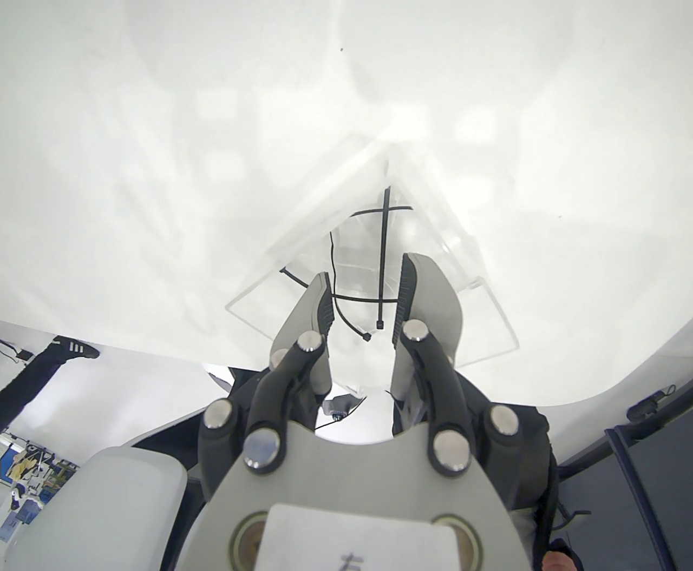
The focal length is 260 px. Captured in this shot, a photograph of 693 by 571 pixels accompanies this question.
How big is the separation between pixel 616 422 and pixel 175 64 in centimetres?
229.4

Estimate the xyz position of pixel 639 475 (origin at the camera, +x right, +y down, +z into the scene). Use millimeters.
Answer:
(1552, 1147, 1311)

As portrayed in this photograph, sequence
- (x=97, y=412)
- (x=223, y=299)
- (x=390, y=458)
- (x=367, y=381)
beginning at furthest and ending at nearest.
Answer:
1. (x=97, y=412)
2. (x=367, y=381)
3. (x=223, y=299)
4. (x=390, y=458)

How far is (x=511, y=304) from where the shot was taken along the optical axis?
14.8 cm

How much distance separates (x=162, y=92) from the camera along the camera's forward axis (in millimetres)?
95

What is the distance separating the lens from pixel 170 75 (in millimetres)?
92

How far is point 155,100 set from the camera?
0.097m

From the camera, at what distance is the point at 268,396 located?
2.71 inches

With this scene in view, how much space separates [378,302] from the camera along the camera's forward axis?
0.150 metres

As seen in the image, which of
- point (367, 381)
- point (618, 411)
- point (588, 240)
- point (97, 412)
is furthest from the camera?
point (97, 412)

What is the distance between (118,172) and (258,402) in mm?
136

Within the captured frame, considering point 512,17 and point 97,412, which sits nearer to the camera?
point 512,17

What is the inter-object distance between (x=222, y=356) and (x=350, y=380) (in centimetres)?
11.1

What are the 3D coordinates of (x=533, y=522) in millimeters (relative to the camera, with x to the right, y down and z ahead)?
(515, 756, 727)

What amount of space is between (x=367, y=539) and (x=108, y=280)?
223mm

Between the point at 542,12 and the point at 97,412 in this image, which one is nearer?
the point at 542,12

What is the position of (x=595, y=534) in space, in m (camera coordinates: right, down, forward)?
(1.421, 1.612, 1.401)

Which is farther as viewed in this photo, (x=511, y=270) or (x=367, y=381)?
(x=367, y=381)

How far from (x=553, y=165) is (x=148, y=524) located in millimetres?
468

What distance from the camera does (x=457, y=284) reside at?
142 millimetres

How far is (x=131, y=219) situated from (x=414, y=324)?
161mm

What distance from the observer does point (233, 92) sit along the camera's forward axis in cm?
9.4

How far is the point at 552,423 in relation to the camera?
148.0 cm
